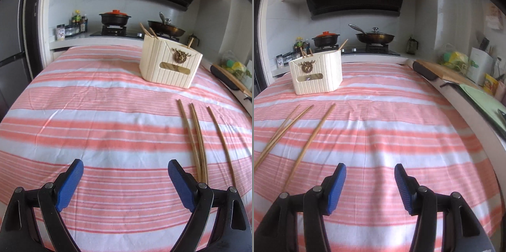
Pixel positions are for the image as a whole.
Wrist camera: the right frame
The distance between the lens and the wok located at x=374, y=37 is 0.72 m.
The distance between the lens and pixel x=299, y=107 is 0.27 m.
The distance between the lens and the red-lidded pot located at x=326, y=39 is 0.71 m.
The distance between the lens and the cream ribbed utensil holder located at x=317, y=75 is 0.30 m.
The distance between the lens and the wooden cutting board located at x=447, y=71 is 0.44 m.
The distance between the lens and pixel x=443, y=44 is 0.67 m.
